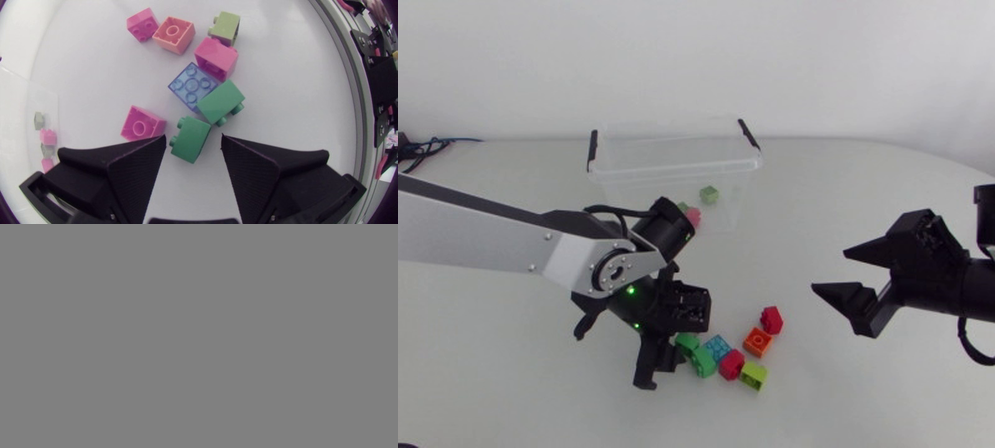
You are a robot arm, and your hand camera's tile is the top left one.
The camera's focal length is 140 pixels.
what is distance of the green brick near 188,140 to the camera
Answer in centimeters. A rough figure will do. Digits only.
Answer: 10
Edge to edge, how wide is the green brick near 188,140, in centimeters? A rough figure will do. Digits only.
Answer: 2
